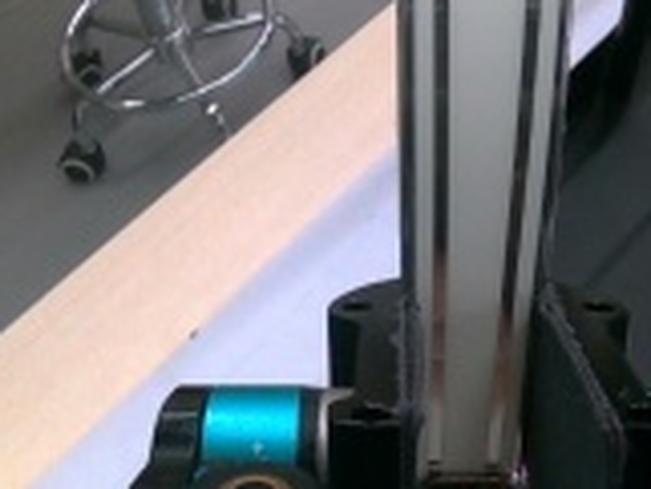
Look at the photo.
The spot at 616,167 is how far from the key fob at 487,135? I'd say 30.4cm.
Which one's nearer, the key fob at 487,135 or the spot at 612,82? The key fob at 487,135 is the nearer one.
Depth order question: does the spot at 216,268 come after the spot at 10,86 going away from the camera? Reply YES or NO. NO.
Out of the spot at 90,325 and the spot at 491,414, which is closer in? Should be the spot at 491,414.
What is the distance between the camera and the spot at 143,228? 41.7cm.
